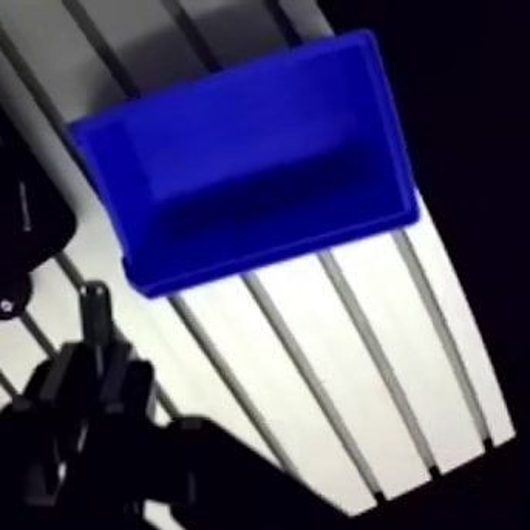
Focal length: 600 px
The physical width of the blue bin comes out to ten centimetres.
